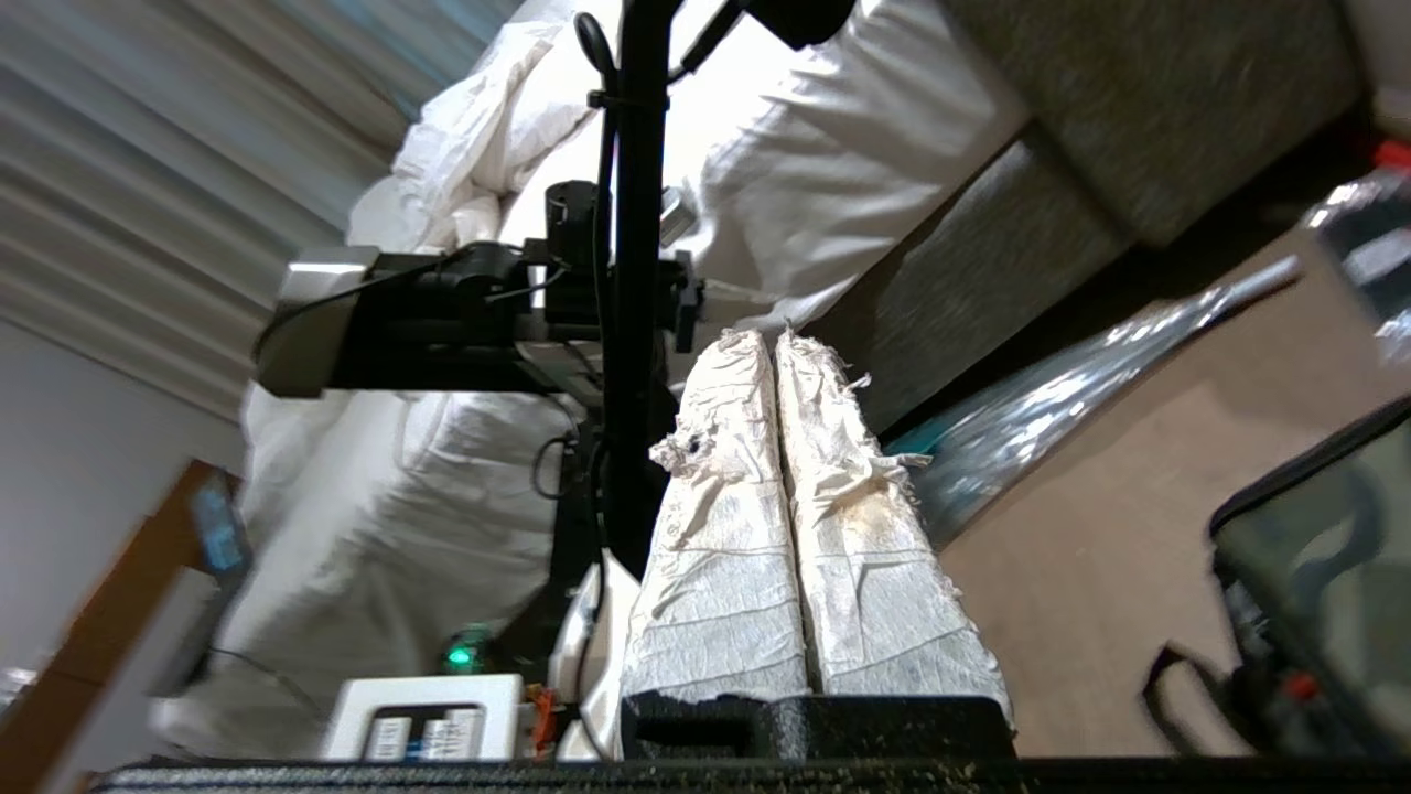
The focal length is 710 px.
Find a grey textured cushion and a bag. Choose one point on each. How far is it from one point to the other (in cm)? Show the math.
Grey textured cushion: at (1011, 244), depth ≈ 81.9 cm
Bag: at (1310, 530), depth ≈ 49.9 cm
Difference across the image ≈ 28.4 cm
Depth difference = 81.9 - 49.9 = 32.0 cm
Total distance = sqrt(difference across the image^2 + depth difference^2) = sqrt(28.4^2 + 32.0^2) = 42.8 cm
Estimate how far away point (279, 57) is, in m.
2.106
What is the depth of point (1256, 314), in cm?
80.0
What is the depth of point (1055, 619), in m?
0.784
